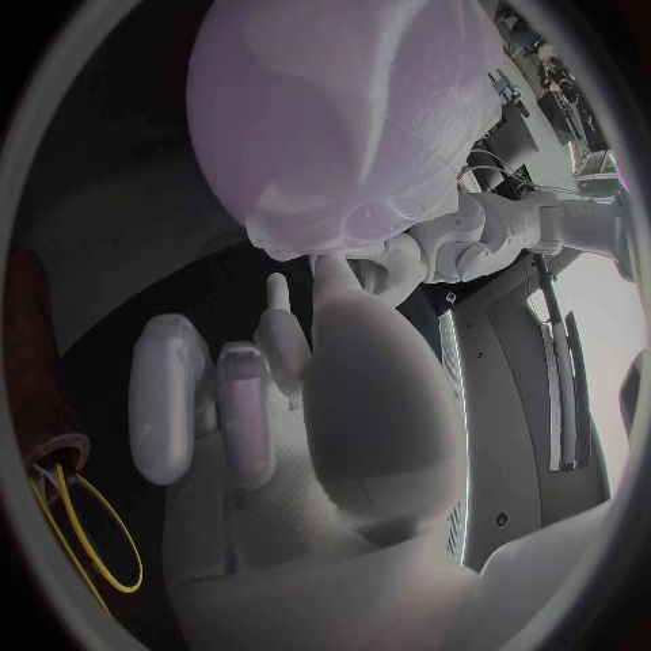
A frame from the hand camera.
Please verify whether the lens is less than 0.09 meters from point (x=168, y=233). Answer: Nope
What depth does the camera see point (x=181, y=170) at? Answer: About 0.107 meters
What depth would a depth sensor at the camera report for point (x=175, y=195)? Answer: About 0.120 meters
